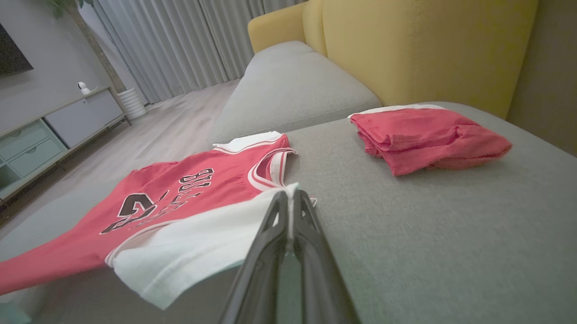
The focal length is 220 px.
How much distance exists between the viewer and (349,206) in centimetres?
25.9

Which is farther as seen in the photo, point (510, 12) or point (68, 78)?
point (68, 78)

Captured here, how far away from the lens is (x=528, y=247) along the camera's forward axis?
0.184 m

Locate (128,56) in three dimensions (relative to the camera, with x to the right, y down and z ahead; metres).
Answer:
(-2.387, -1.845, 3.222)

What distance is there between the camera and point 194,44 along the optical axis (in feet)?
10.582

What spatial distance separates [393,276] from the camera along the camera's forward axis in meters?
0.194

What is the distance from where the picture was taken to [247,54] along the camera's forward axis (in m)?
3.349

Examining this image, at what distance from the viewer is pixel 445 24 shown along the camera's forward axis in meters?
0.452

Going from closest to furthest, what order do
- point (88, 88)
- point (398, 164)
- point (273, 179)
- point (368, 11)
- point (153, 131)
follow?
point (398, 164) < point (273, 179) < point (368, 11) < point (153, 131) < point (88, 88)

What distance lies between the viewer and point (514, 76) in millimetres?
522

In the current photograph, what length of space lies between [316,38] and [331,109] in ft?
4.185

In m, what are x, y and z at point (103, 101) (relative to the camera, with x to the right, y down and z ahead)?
(-2.035, -0.864, 2.374)

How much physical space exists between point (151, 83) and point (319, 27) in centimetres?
315.9

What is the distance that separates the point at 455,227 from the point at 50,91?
3300mm

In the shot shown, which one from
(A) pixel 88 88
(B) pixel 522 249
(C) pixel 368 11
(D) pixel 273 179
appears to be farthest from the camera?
(A) pixel 88 88

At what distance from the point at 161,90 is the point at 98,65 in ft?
2.960

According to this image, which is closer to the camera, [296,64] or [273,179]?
[273,179]

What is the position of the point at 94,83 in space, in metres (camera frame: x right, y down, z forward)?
(-2.365, -1.179, 2.618)

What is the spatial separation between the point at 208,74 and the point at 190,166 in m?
3.646

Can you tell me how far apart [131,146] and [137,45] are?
2.166 m

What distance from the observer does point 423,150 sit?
0.835 feet

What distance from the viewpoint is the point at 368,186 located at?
27.6 cm

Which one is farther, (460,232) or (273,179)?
(273,179)
